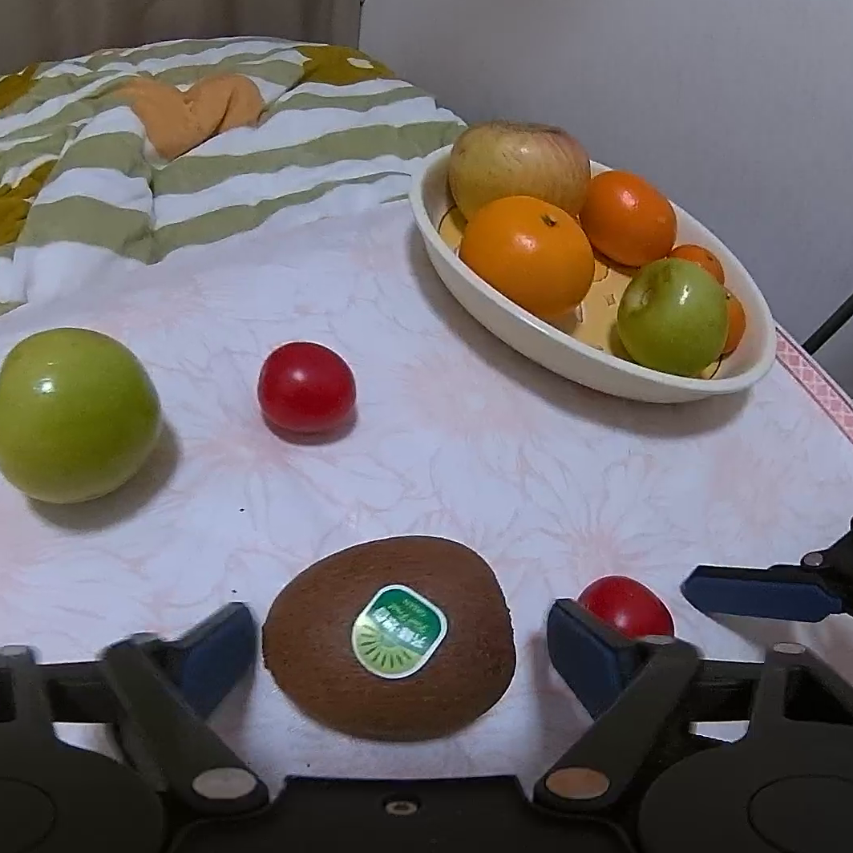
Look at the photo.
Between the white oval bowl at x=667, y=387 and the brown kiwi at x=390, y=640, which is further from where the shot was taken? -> The white oval bowl.
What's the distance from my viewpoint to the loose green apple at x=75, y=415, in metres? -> 0.145 m.
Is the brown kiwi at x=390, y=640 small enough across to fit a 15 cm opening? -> Yes.
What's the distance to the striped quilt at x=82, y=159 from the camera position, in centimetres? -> 51.5 cm.
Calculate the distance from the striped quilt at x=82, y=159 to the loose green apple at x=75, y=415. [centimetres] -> 55.7 cm.
